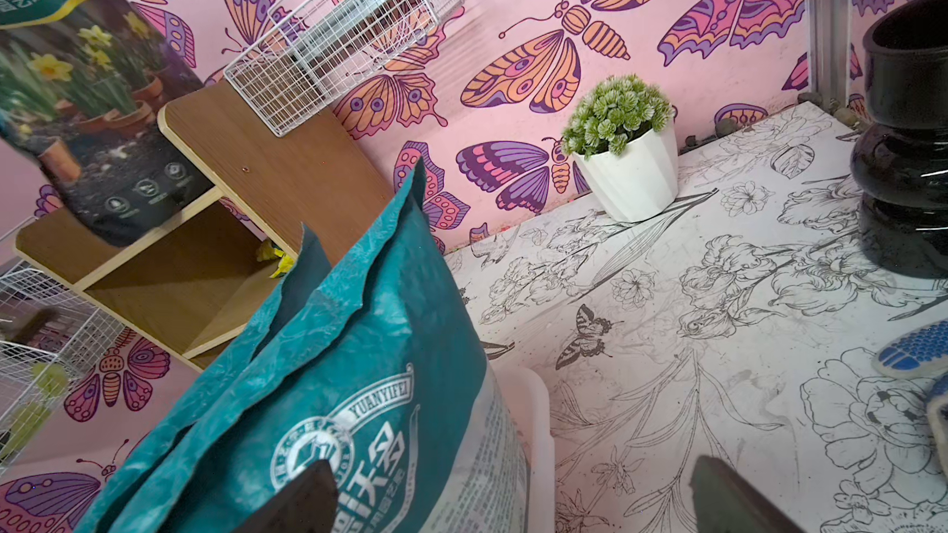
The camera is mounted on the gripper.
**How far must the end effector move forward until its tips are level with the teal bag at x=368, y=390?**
~3.4 centimetres

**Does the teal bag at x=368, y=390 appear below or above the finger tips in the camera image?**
above

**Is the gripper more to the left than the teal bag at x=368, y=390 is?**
no

